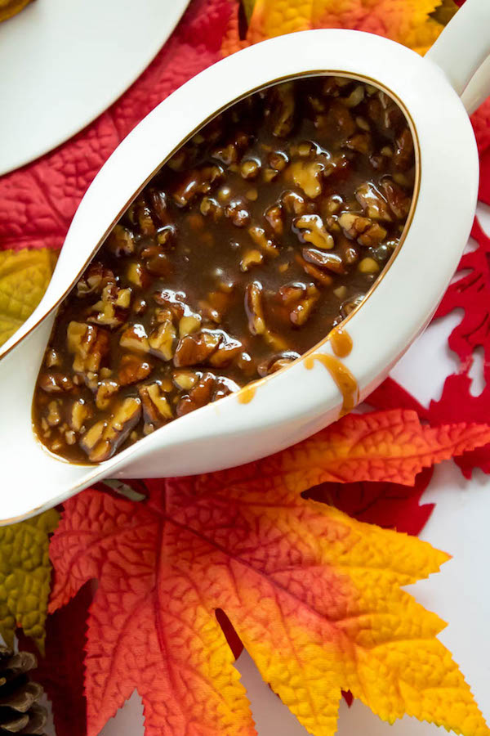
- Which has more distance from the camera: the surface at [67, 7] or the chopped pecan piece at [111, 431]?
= surface at [67, 7]
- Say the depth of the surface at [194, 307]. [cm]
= 28.8
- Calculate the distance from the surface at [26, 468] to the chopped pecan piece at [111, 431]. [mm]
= 22
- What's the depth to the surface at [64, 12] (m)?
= 0.326
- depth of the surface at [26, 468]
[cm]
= 27.8
